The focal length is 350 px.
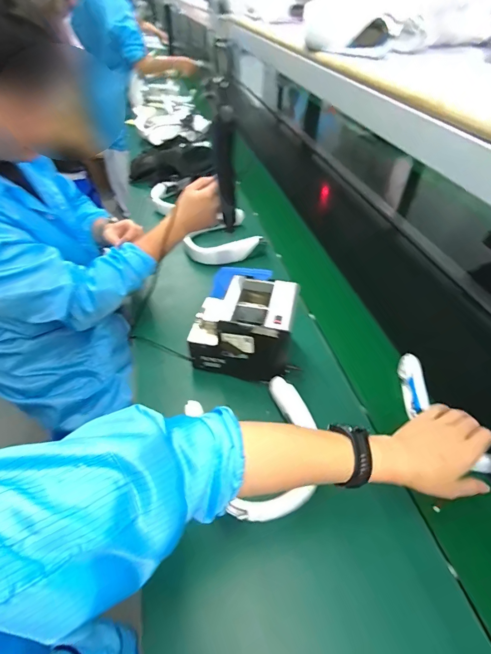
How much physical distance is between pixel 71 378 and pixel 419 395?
75.2 cm

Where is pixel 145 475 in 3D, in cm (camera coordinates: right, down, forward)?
(-8.0, 11.9, 28.3)

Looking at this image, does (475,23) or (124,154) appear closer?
(475,23)

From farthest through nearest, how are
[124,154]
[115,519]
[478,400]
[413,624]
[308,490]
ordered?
[124,154], [478,400], [413,624], [308,490], [115,519]

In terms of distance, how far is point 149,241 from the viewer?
0.73m

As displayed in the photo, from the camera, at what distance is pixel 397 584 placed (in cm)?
66.3

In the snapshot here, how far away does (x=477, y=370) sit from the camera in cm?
77.1

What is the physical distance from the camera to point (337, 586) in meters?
0.71

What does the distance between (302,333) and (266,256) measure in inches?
10.16

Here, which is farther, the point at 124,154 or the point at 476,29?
the point at 124,154

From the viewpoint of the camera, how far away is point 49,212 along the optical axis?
738 mm

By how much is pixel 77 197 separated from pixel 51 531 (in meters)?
0.91

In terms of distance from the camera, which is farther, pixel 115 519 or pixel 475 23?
pixel 475 23

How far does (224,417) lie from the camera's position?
0.38 metres

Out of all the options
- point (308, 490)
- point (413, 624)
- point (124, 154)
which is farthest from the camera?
point (124, 154)

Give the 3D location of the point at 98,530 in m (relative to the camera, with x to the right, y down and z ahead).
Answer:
(-0.105, 0.145, 0.250)

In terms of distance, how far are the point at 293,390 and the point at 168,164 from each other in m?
1.01

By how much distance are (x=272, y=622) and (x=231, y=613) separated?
0.275ft

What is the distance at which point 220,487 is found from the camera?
33.8cm

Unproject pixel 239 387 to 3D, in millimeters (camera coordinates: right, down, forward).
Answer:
(-11, 116, 678)

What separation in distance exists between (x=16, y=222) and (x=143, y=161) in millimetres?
813

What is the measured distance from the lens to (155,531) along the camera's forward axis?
0.940ft

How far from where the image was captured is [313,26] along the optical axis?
37.57 inches
